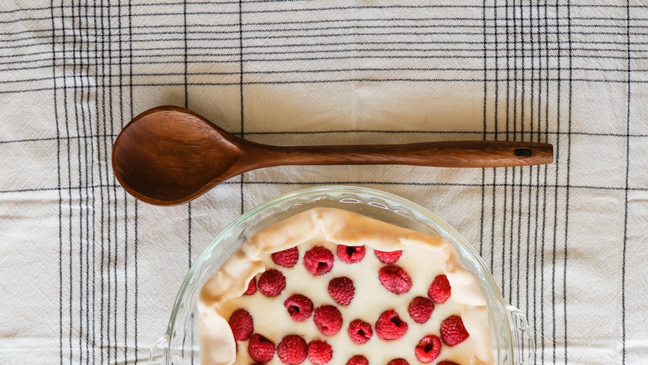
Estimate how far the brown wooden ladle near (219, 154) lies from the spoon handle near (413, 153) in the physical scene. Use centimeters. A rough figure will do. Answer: Around 14 cm.
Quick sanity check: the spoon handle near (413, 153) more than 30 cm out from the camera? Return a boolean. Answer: True
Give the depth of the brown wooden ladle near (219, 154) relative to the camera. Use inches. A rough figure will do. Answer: Around 20 in.
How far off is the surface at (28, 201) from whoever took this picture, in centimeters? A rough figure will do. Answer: Around 54 cm.
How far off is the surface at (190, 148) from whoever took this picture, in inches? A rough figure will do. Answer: Around 20 in.
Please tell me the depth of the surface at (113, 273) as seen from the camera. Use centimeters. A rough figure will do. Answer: Around 53 cm.
